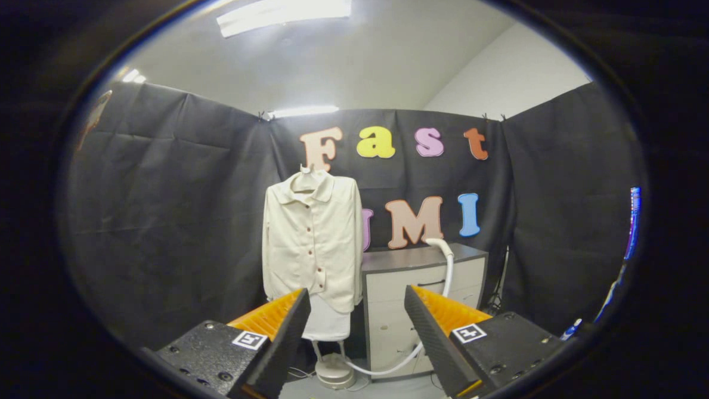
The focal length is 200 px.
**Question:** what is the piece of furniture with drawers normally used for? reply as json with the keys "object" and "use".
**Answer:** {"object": "chest of drawers", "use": "storing clothes and other household items"}

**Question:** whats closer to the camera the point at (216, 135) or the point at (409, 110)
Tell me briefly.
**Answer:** The point at (216, 135) is in front.

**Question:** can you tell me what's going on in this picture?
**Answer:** a two-jawed gripper faces a cream shirt hanging up next to a chest of drawers, with colourful letters on black fabric behind them.

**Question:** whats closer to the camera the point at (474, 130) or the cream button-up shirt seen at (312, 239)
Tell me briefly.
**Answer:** The cream button-up shirt seen at (312, 239), by the look of it.

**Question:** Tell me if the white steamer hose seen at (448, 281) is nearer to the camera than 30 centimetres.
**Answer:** Nope

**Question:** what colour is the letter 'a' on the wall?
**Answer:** yellow

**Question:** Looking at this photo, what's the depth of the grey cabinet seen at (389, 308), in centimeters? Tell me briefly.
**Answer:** Somewhere near 68.9 centimetres.

